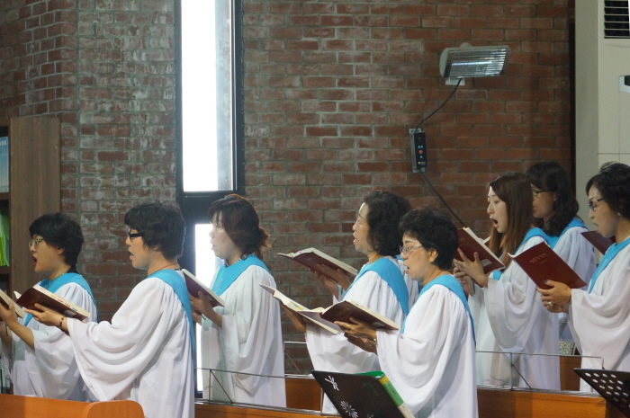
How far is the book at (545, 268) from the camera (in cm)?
835.0
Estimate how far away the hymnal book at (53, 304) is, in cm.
840.0
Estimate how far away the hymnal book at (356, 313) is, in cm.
840.0
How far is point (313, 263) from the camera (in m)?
9.31
